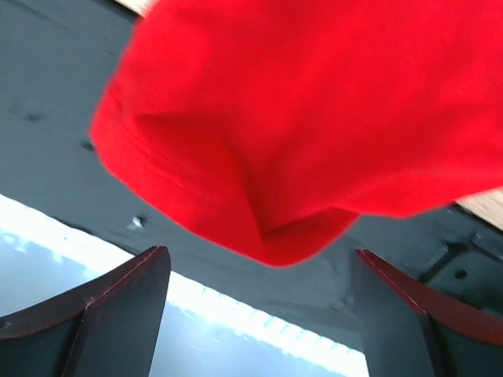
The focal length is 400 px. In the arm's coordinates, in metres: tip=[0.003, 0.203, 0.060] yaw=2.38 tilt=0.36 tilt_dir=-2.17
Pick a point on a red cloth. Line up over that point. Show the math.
Red cloth: pixel (287, 102)
Spot straight below the gripper: (264, 208)
Offset right in the picture ≈ 0.009 m
Offset up in the picture ≈ 0.046 m
Picture right, in the arm's axes = (cos(yaw), sin(yaw)) = (cos(2.38), sin(2.38)) = (-0.724, 0.690)
Picture up, in the arm's axes = (-sin(yaw), cos(yaw)) = (-0.690, -0.724)
Move = offset right × picture right + offset up × picture up = 0.009 × (-0.724, 0.690) + 0.046 × (-0.690, -0.724) = (-0.038, -0.027) m
New position = tip + move = (0.003, 0.203) + (-0.038, -0.027) = (-0.035, 0.176) m
Distance to move = √((-0.038)² + (-0.027)²) = 0.047 m
Lined up before moving (within 0.02 m)? 0.047 ≥ 0.02, so no
